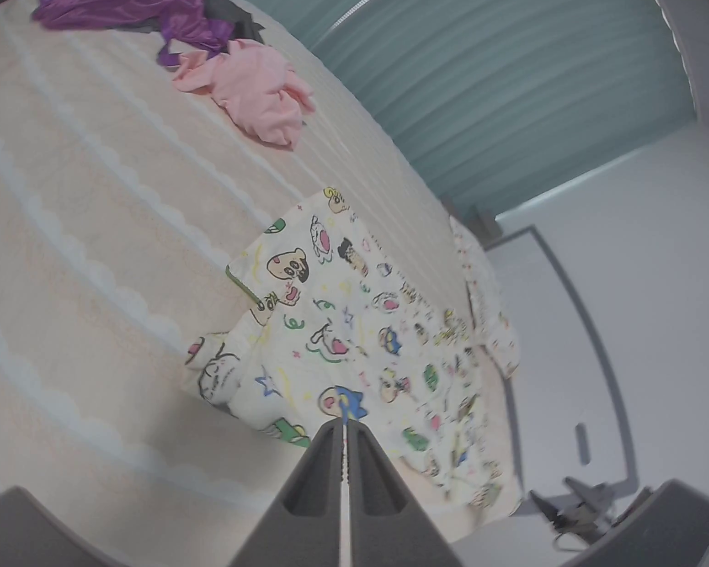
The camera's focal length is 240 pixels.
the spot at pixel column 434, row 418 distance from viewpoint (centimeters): 31.3
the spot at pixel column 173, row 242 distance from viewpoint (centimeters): 15.5
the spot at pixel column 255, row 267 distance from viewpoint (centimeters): 20.5
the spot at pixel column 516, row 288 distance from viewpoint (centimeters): 113.8
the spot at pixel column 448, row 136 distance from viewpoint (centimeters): 130.6
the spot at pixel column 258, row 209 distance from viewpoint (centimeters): 24.0
